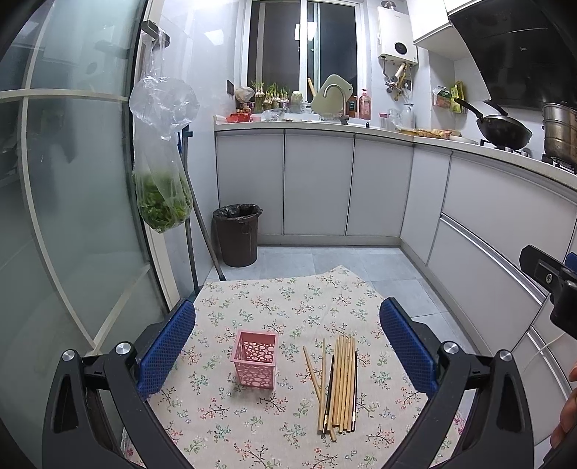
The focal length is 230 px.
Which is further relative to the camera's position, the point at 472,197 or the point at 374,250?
the point at 374,250

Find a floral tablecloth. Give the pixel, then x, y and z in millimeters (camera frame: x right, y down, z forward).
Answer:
(274,302), at (-40, 189, 610)

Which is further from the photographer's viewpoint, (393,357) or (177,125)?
(393,357)

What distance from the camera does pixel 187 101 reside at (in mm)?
227

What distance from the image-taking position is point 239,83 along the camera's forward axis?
158.3 cm

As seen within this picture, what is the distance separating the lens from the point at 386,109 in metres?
1.578

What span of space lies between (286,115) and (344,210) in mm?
904

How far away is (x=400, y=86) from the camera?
4.744 ft

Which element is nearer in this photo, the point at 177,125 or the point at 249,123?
the point at 177,125

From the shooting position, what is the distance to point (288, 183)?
1320mm

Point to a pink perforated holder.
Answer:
[254, 358]

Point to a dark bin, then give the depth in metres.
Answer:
(236, 234), 1.179 metres

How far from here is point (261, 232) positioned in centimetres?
145.7

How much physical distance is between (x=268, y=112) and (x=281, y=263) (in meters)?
1.072

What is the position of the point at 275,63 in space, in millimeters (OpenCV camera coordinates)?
(-113, -1487, 1571)

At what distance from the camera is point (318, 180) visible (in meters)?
1.311

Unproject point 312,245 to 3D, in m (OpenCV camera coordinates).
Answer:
(0.158, 0.069, 1.496)

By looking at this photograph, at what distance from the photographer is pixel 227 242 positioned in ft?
3.964

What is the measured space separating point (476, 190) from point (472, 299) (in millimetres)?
463

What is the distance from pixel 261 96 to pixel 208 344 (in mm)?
1781
